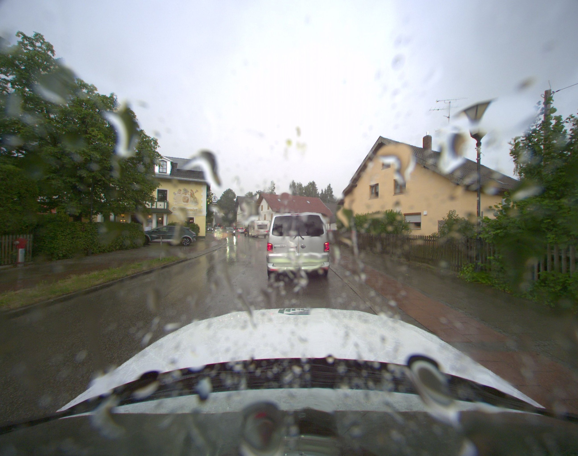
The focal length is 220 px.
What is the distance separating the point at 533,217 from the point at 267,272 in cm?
595

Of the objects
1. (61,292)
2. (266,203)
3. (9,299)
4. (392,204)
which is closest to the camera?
(9,299)

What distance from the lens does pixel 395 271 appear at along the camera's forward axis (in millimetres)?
6958

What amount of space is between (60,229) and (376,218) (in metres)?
14.0

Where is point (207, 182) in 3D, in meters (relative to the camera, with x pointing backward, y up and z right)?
(-25.70, 5.15, -10.22)

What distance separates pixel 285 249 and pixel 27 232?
31.7ft

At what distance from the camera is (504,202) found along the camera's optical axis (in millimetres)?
4854

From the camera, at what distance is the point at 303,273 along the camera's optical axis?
5906 mm

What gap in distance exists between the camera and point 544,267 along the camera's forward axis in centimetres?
410

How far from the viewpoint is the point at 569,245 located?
367 cm

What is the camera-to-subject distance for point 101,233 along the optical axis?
10981 mm

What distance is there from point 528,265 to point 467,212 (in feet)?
32.2

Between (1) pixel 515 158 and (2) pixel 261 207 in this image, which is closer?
(1) pixel 515 158

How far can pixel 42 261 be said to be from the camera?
8561 mm

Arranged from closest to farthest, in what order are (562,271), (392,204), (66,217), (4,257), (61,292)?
(562,271), (61,292), (4,257), (392,204), (66,217)

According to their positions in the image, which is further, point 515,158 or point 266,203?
point 266,203

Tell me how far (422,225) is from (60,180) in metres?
19.0

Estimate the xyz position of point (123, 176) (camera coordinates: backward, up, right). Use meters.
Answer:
(-11.01, 2.55, -8.61)

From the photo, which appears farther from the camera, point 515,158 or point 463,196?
point 463,196

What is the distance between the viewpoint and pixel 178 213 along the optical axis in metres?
24.5

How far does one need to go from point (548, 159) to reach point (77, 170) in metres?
16.1

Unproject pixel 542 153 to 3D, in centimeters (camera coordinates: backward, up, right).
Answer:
(-404, 136, 466)

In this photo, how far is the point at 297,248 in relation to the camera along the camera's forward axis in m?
5.97
